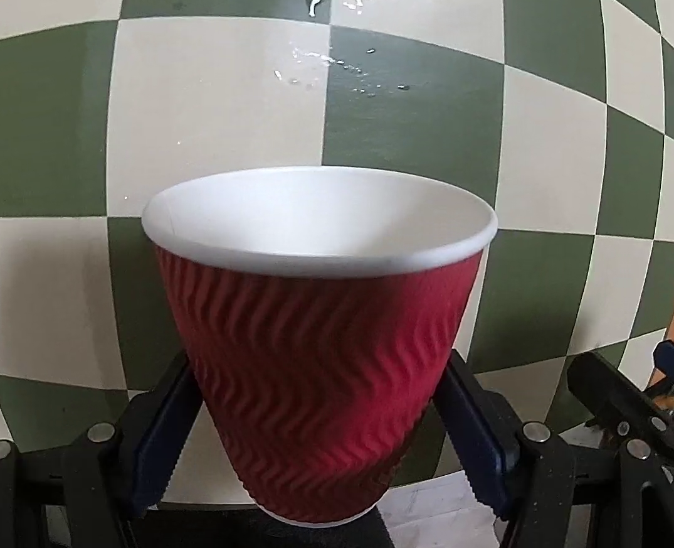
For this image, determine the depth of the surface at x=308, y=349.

approximately 63 mm

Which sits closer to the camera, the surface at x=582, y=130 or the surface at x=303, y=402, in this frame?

the surface at x=303, y=402

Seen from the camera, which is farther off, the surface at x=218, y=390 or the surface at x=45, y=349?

the surface at x=45, y=349

